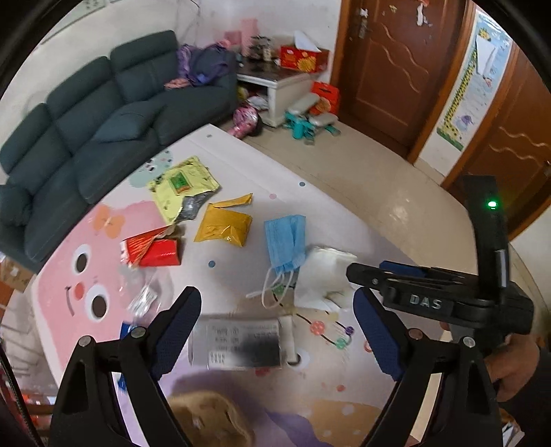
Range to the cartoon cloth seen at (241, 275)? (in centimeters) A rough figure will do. Close to 29cm.
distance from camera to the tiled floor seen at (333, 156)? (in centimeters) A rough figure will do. I'd estimate 142cm.
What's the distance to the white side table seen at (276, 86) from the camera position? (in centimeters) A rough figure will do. Maybe 120cm.
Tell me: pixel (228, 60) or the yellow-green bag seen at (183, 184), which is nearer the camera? The yellow-green bag seen at (183, 184) is in front.
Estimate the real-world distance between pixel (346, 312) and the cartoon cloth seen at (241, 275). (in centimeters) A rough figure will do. About 15cm.
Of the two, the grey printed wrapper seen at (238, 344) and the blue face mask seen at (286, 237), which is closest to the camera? That's the grey printed wrapper.
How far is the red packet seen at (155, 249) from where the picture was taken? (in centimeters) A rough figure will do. 27cm or so.
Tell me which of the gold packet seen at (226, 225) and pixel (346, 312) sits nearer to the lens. Going with pixel (346, 312).
